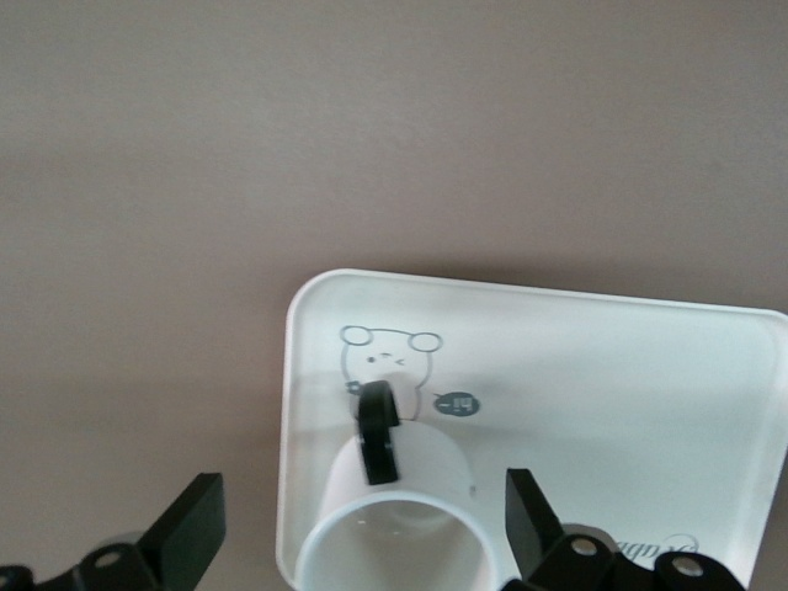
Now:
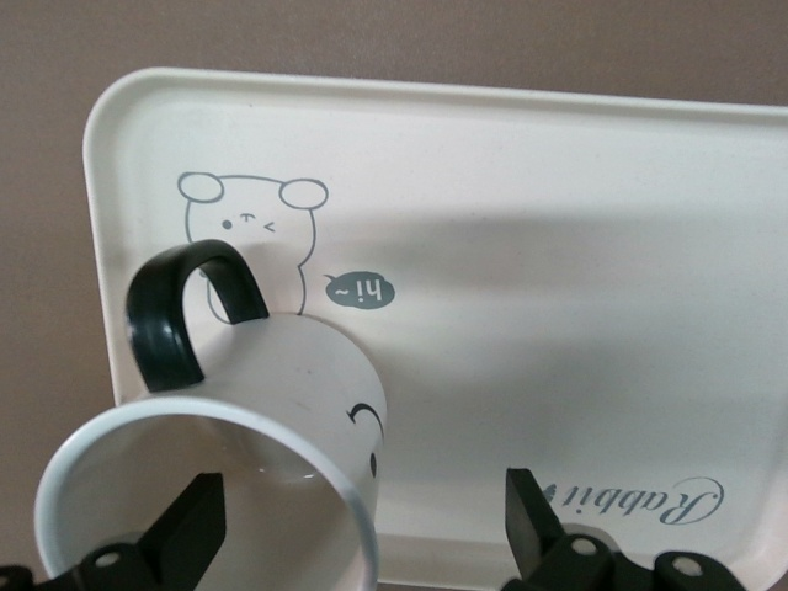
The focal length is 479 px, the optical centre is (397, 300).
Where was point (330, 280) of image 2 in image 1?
[437, 397]
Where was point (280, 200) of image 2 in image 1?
[409, 345]
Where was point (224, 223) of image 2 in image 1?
[369, 358]
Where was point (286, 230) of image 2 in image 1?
[411, 364]
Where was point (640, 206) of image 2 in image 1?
[639, 356]
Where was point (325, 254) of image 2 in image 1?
[435, 380]
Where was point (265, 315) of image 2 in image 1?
[399, 423]
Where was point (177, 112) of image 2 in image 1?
[348, 290]
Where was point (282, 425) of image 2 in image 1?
[453, 504]
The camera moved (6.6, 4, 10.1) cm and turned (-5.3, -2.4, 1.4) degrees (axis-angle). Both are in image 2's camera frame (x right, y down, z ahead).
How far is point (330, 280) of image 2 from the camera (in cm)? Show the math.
Same point in image 1: (437, 397)
Lens distortion: small
Without the rotation = (437, 397) rotated by (5.3, 2.4, -1.4) degrees = (458, 351)
Shift in x = 458 - 330 = 128 px
Pixels from centre = 458 - 397 = 61 px
Depth = (focal length * move right - pixels from centre * move ahead) / shift = (479 * 6.6 - 61 * 10.1) / 128 = (3161.4 - 616.1) / 128 = 2545.3 / 128 = 19.9 cm
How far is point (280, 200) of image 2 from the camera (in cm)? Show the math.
Same point in image 1: (409, 345)
Lens distortion: small
Without the rotation = (409, 345) rotated by (5.3, 2.4, -1.4) degrees = (430, 300)
Shift in x = 430 - 280 = 150 px
Pixels from centre = 430 - 397 = 33 px
Depth = (focal length * move right - pixels from centre * move ahead) / shift = (479 * 6.6 - 33 * 10.1) / 150 = (3161.4 - 333.3) / 150 = 2828.1 / 150 = 18.9 cm
